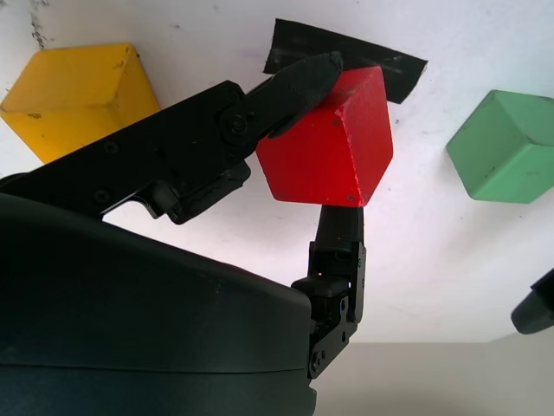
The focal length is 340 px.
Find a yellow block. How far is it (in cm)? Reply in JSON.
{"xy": [74, 96], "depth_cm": 13.5}
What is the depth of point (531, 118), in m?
0.193
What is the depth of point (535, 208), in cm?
33.1
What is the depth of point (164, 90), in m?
0.181
